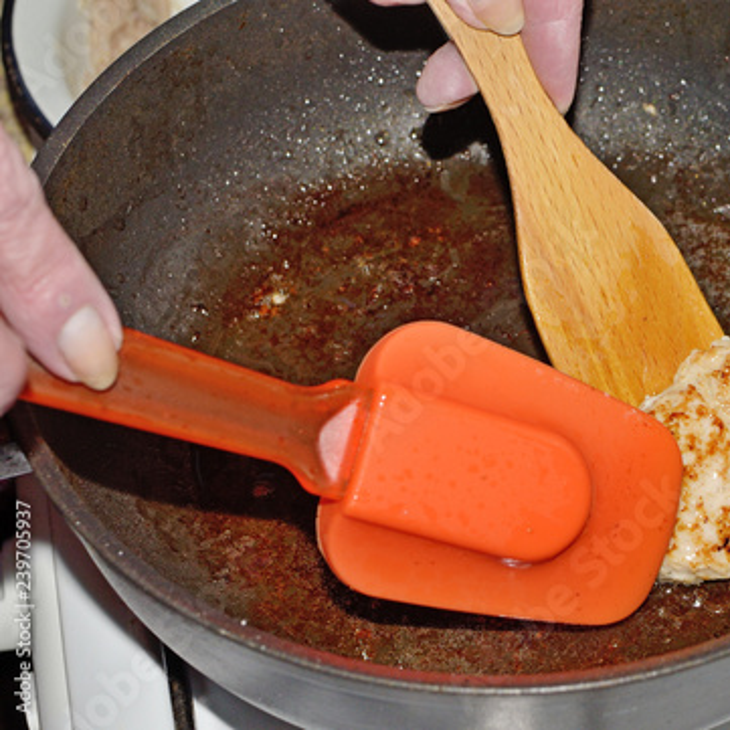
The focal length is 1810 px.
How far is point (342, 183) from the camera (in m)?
0.54
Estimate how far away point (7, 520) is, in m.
0.49
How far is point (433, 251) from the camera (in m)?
0.53
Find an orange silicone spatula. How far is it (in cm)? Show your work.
Pixel: (429, 468)
Edges: (35, 371), (672, 528)
Size in the image = sqrt((672 - 35)^2 + (528 - 371)^2) = 656 px
Real size ≈ 15.4 cm
Depth = focal length * real size / size in the image = 1810 * 15.4 / 656 = 42.5 cm
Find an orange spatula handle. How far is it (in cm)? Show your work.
Pixel: (207, 403)
Edges: (29, 371), (328, 419)
Size in the image = sqrt((328 - 29)^2 + (419 - 371)^2) = 303 px
Real size ≈ 6.5 cm
Depth = focal length * real size / size in the image = 1810 * 6.5 / 303 = 38.8 cm
